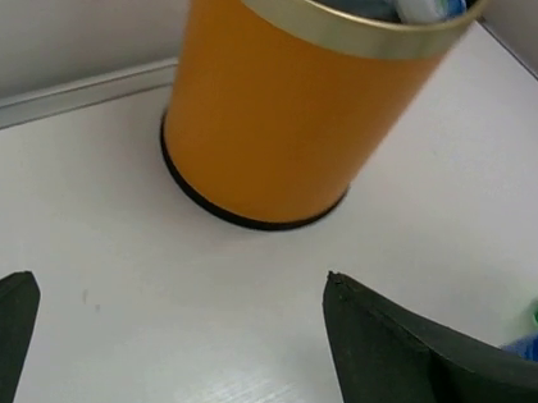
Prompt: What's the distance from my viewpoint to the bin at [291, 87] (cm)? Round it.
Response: 37

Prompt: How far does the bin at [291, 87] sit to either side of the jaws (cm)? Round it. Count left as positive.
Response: -8

